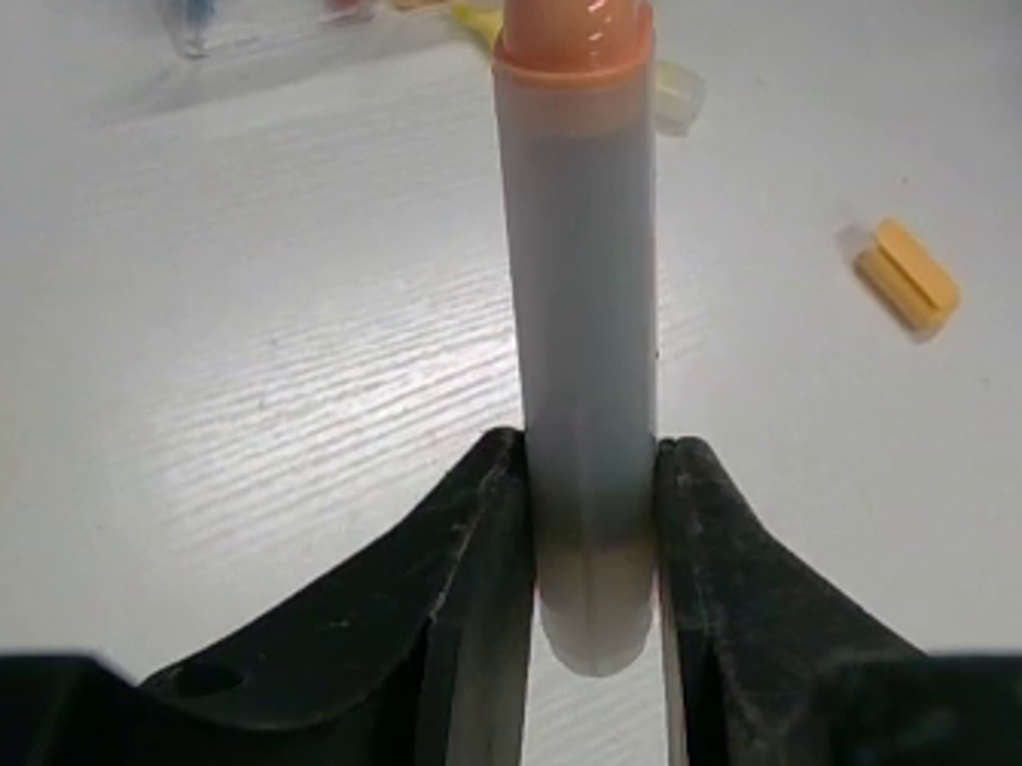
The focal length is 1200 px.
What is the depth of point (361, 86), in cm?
43.6
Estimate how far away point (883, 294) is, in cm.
47.9
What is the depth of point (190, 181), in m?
0.398
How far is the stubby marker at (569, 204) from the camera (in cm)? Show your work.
Actual size ≈ 1.5 cm
Endpoints: (504, 204), (654, 204)
Size in the image = 654 − 504 = 150 px
Distance from the camera = focal length × actual size / size in the image = 1200 × 1.5 / 150 = 12.0 cm
